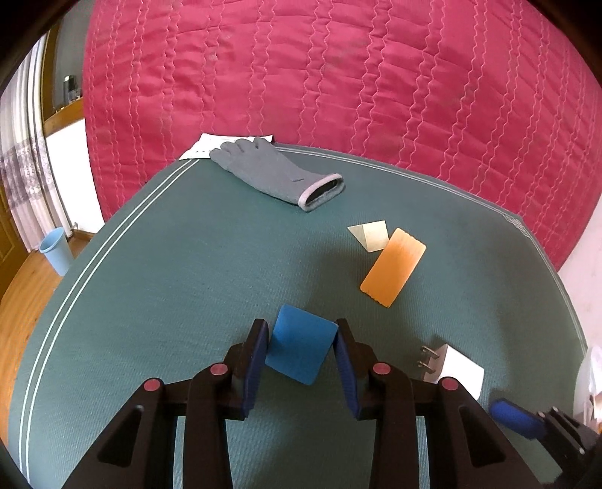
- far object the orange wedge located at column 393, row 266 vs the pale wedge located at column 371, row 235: the pale wedge
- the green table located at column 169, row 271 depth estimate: 6.8 inches
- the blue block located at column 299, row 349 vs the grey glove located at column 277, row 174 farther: the grey glove
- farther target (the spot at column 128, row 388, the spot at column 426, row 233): the spot at column 426, row 233
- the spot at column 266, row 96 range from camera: 13.3 inches
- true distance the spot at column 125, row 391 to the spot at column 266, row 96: 17.9 inches
